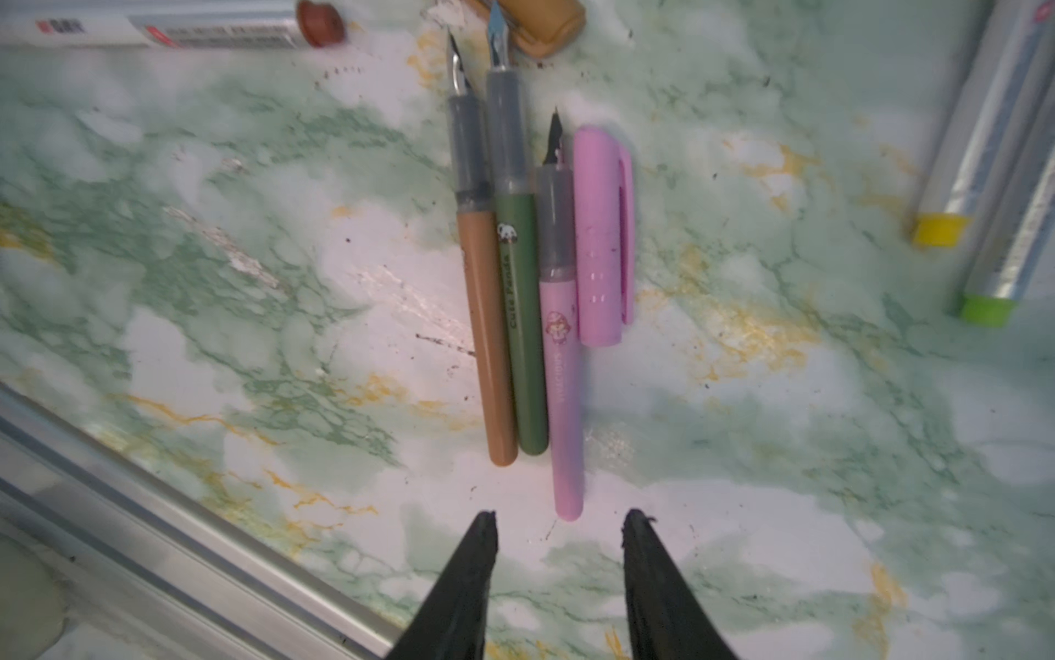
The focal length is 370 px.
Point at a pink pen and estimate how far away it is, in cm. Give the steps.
Position in the image: (554, 204)
Edges: (551, 121), (568, 520)
Span in pixels = √((568 − 551)² + (520 − 121)²) = 399 px
Real span ≈ 12.4 cm
Distance from the camera = focal length × real span ÷ span in pixels = 370 × 12.4 ÷ 399 = 11.5 cm
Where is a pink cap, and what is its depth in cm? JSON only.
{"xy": [599, 154], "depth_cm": 10.0}
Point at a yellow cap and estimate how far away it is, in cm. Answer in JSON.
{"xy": [939, 227], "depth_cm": 9.8}
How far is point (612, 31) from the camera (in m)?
0.10
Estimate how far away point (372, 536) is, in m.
0.15
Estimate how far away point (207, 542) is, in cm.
15.7
